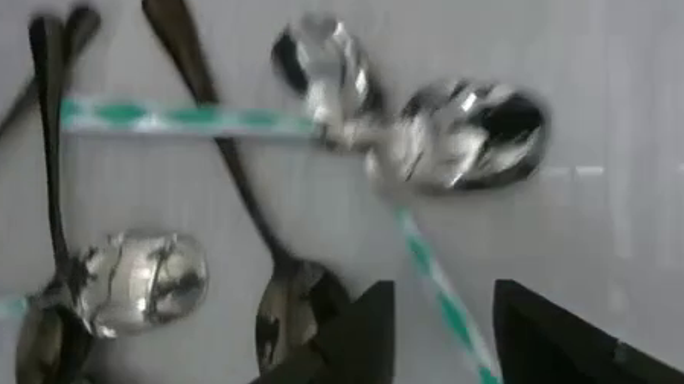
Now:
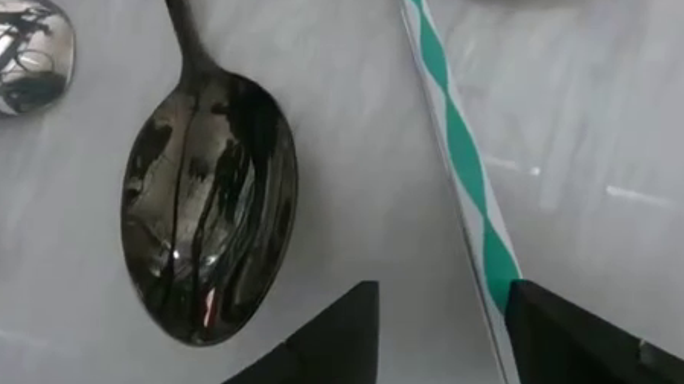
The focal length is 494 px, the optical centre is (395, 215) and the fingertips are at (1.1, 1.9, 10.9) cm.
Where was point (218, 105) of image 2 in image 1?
[303, 295]
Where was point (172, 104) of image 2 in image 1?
[275, 298]
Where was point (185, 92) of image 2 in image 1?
[279, 286]
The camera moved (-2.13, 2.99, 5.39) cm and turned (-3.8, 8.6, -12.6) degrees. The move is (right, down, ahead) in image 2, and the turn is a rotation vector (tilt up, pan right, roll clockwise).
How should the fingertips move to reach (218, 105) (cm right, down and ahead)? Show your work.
Match in image 1: (303, 295)
Lens distortion: small
Without the rotation = (303, 295) rotated by (3.8, -8.6, 12.6) degrees = (213, 234)
Shift in y = 234 - 105 = 129 px
Pixels from centre = 234 - 215 = 19 px
Depth = (focal length * move down - pixels from centre * move ahead) / shift = (494 * 2.99 - 19 * 5.39) / 129 = (1477.06 - 102.41) / 129 = 1374.65 / 129 = 10.7 cm
Right of the camera = (x - centre x) * depth / focal length = (218 - 395) * 10.7 / 494 = -3.8 cm
Down from the camera = (y - centre y) * depth / focal length = (105 - 215) * 10.7 / 494 = -2.4 cm
Offset = (right, down, depth) - fingertips = (-3.8, -2.4, 10.7) - (1.1, 1.9, 10.9) = (-4.9, -4.3, -0.2) cm
Between the fingers? no
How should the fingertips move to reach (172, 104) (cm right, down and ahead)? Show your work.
Match in image 1: (275, 298)
Lens distortion: small
Without the rotation = (275, 298) rotated by (3.8, -8.6, 12.6) degrees = (182, 231)
Shift in y = 231 - 104 = 127 px
Pixels from centre = 231 - 215 = 16 px
Depth = (focal length * move down - pixels from centre * move ahead) / shift = (494 * 2.99 - 16 * 5.39) / 127 = (1477.06 - 86.24) / 127 = 1390.82 / 127 = 11.0 cm
Right of the camera = (x - centre x) * depth / focal length = (172 - 395) * 11.0 / 494 = -5.0 cm
Down from the camera = (y - centre y) * depth / focal length = (104 - 215) * 11.0 / 494 = -2.5 cm
Offset = (right, down, depth) - fingertips = (-5.0, -2.5, 11.0) - (1.1, 1.9, 10.9) = (-6.1, -4.4, 0.1) cm
Between the fingers? no
